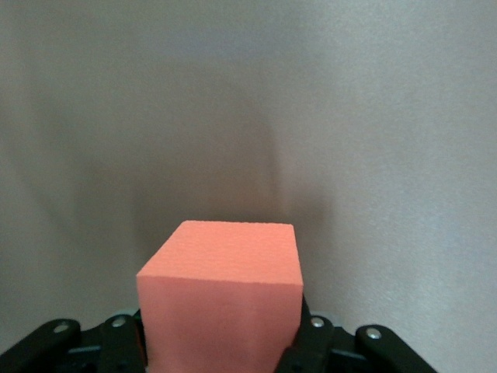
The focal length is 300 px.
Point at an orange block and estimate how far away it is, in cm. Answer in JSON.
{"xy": [220, 289], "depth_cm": 10.6}
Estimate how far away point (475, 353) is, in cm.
16.1
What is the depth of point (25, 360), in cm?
9.1
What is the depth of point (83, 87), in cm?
17.1
